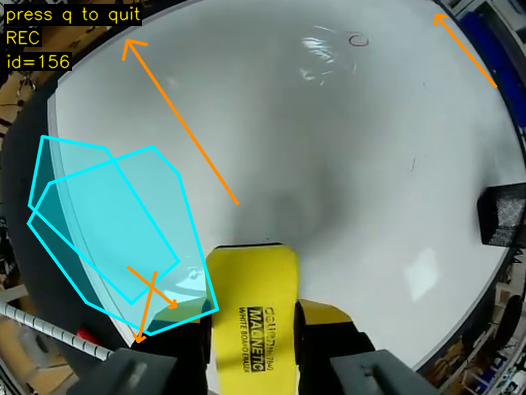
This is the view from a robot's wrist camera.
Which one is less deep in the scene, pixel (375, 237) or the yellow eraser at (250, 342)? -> In the comparison between pixel (375, 237) and the yellow eraser at (250, 342), the closer to the camera is the yellow eraser at (250, 342).
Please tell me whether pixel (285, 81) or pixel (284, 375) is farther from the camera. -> Between pixel (285, 81) and pixel (284, 375), the greater distance from the camera belongs to pixel (285, 81).
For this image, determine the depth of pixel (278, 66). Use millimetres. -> The range from the camera to pixel (278, 66) is 184 millimetres.
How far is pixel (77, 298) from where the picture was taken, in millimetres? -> From where the picture was taken, pixel (77, 298) is about 152 millimetres away.
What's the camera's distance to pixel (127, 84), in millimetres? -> Seen from the camera, pixel (127, 84) lies at a depth of 172 millimetres.
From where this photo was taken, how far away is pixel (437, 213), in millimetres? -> The range from the camera to pixel (437, 213) is 188 millimetres.
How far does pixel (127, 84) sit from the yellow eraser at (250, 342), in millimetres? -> The yellow eraser at (250, 342) and pixel (127, 84) sit about 248 millimetres from each other.
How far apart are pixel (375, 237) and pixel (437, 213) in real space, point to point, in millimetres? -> Straight-line distance, pixel (375, 237) to pixel (437, 213): 99 millimetres.
